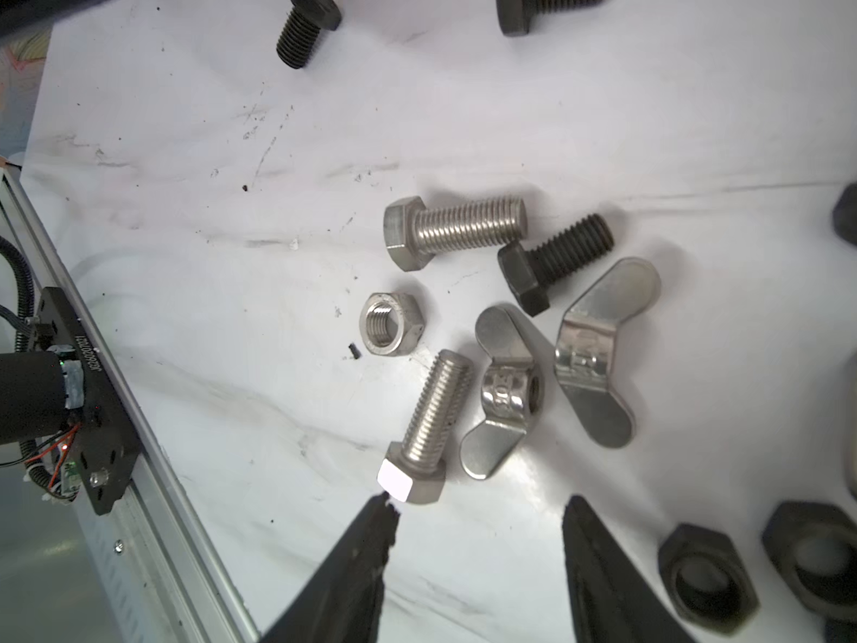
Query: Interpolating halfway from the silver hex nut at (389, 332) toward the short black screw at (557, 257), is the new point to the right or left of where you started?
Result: Right
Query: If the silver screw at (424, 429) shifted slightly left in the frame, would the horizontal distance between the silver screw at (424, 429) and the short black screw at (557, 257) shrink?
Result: No
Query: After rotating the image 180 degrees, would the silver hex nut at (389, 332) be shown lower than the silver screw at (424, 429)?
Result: Yes
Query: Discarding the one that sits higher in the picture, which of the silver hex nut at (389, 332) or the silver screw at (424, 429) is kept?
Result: The silver screw
